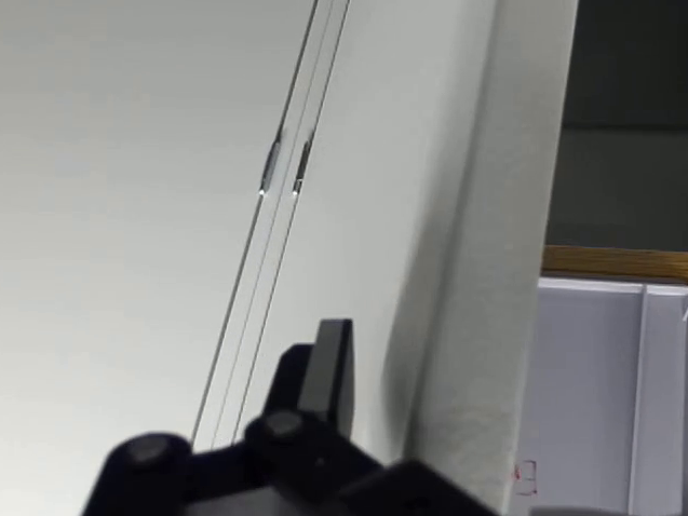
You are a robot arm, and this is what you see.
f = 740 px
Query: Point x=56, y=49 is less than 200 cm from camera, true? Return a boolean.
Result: True
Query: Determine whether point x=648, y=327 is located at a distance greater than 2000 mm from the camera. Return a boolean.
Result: False
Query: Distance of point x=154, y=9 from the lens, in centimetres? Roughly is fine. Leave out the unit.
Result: 100
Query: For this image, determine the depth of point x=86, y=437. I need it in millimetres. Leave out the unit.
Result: 790
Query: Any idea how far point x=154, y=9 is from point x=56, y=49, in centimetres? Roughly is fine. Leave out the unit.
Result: 15
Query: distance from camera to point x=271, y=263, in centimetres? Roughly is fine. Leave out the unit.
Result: 78
